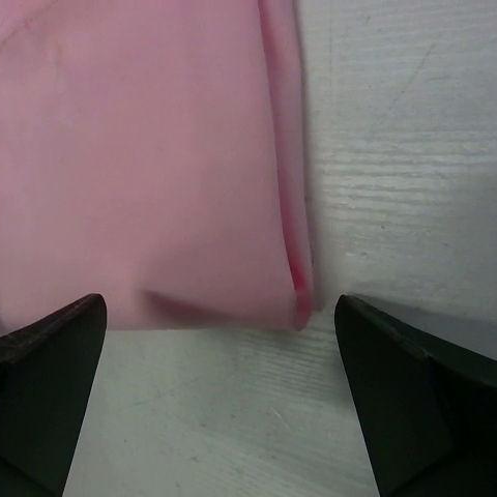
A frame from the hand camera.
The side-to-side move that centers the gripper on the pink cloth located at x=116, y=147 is five centimetres left.
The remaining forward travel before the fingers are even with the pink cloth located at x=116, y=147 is eight centimetres.
